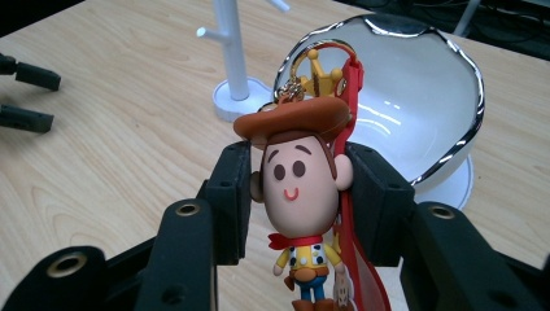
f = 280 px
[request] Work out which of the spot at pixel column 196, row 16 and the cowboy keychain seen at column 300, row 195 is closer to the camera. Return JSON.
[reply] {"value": "cowboy keychain seen at column 300, row 195"}
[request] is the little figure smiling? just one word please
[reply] yes
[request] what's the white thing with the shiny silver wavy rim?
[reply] it's a bowl.
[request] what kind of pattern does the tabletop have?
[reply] it has a light wood grain pattern.
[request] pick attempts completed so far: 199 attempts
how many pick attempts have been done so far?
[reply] 199 attempts
